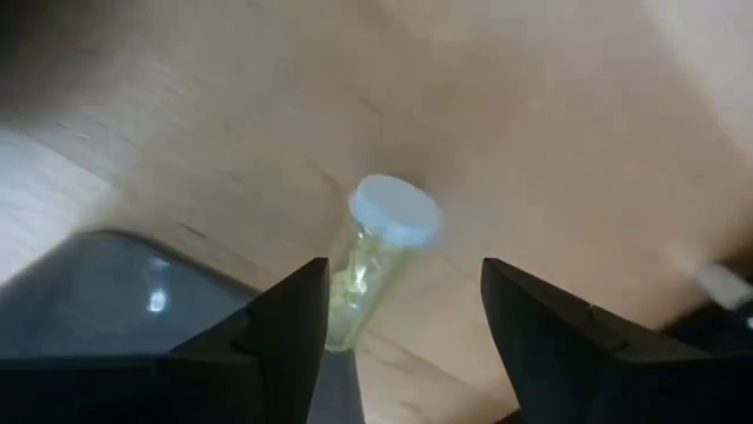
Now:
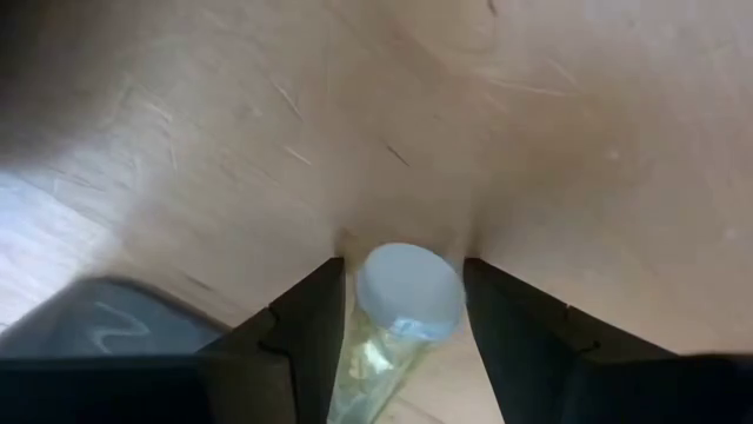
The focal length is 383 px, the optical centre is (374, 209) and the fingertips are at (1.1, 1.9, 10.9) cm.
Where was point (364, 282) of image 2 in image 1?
[356, 202]
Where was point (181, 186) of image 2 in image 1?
[182, 139]
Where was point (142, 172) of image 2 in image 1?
[145, 127]
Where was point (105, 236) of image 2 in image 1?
[105, 189]
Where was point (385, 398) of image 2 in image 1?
[369, 309]
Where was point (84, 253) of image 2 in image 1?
[83, 207]
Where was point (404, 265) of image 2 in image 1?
[388, 190]
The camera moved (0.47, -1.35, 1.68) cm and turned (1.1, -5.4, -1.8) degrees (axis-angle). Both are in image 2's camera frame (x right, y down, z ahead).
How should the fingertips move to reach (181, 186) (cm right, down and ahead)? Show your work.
Match in image 1: (182, 139)
Lens distortion: small
Without the rotation = (182, 139) rotated by (-1.1, 5.4, 1.8) degrees = (228, 144)
Parallax in x = 228 - 181 = 47 px
Pixels from centre = 228 - 374 = -146 px
Depth = (focal length * move right - pixels from centre * move ahead) / parallax = (383 * 0.47 - (-146) * 1.68) / 47 = (180.01 - (-245.28)) / 47 = 425.29 / 47 = 9.0 cm
Right of the camera = (x - centre x) * depth / focal length = (181 - 374) * 9.0 / 383 = -4.5 cm
Down from the camera = (y - centre y) * depth / focal length = (186 - 209) * 9.0 / 383 = -0.5 cm
From the fingertips = (right, down, depth) - fingertips = (-4.5, -0.5, 9.0) - (1.1, 1.9, 10.9) = (-5.6, -2.4, -1.9) cm
Between the fingers? no
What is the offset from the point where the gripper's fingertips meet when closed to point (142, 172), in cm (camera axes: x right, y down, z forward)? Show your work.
Match in image 1: (145, 127)
Lens distortion: small
Without the rotation = (145, 127) rotated by (-1.1, 5.4, 1.8) degrees = (195, 132)
Parallax in x = 195 - 142 = 53 px
Pixels from centre = 195 - 374 = -179 px
Depth = (focal length * move right - pixels from centre * move ahead) / parallax = (383 * 0.47 - (-179) * 1.68) / 53 = (180.01 - (-300.72)) / 53 = 480.73 / 53 = 9.1 cm
Right of the camera = (x - centre x) * depth / focal length = (142 - 374) * 9.1 / 383 = -5.5 cm
Down from the camera = (y - centre y) * depth / focal length = (172 - 209) * 9.1 / 383 = -0.9 cm
From the fingertips = (right, down, depth) - fingertips = (-5.5, -0.9, 9.1) - (1.1, 1.9, 10.9) = (-6.6, -2.8, -1.8) cm
Between the fingers? no
